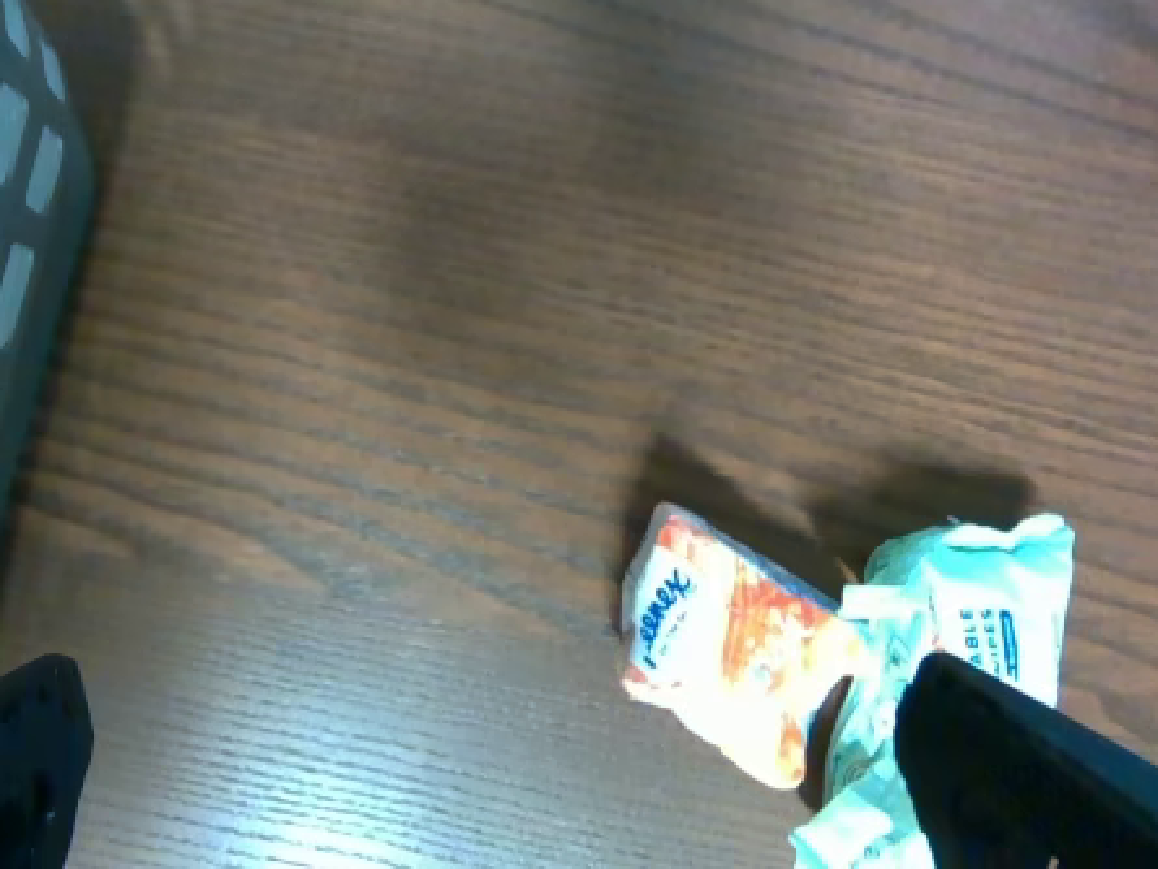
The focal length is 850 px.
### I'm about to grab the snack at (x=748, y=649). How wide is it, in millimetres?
Around 58 mm.

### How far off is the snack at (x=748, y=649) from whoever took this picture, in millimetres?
Around 215 mm.

